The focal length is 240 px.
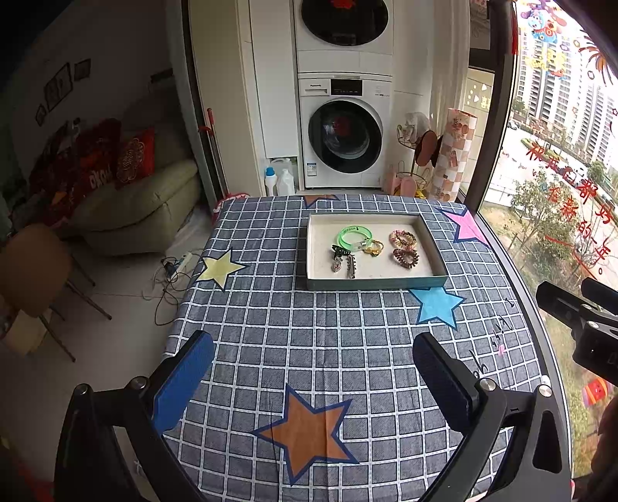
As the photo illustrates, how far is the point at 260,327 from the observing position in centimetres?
41.0

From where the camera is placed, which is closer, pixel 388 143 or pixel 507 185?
pixel 507 185

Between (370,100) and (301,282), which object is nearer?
(301,282)

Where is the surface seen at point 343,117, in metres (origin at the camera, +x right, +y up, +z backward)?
(0.191, 0.879, -1.224)

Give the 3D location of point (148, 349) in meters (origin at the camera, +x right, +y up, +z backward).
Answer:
(-0.811, -0.424, -0.926)

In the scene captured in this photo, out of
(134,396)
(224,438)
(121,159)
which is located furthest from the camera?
(121,159)

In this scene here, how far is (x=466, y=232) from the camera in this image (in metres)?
0.56

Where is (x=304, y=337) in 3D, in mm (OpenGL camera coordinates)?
(-13, -126, -395)

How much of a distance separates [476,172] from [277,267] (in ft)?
4.37

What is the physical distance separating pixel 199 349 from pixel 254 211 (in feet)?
1.96

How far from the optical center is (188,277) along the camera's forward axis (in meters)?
1.22

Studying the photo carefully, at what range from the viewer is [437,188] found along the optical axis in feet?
3.86

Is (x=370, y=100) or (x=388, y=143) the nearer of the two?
(x=370, y=100)

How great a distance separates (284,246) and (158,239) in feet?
3.22

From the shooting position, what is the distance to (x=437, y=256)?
0.48m

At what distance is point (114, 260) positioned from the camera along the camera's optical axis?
1333 mm

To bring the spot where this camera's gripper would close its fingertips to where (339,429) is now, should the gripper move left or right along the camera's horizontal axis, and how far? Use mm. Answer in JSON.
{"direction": "right", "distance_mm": 41}

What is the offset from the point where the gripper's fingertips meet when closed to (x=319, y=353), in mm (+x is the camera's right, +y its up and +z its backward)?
(13, -112, -243)

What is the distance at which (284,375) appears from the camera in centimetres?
34.9

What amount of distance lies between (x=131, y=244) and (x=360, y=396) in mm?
1465

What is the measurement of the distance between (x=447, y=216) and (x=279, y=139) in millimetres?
1261

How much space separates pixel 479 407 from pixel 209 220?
1748 mm

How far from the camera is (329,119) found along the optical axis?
4.150ft

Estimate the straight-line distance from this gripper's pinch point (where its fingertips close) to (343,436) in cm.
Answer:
26.5

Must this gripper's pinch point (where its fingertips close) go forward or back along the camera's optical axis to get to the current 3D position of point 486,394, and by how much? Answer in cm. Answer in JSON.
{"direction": "back", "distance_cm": 7.1}

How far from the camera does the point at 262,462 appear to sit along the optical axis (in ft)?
0.83

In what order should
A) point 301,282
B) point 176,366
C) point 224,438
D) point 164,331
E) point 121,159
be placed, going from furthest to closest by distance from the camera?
point 121,159 → point 164,331 → point 301,282 → point 224,438 → point 176,366
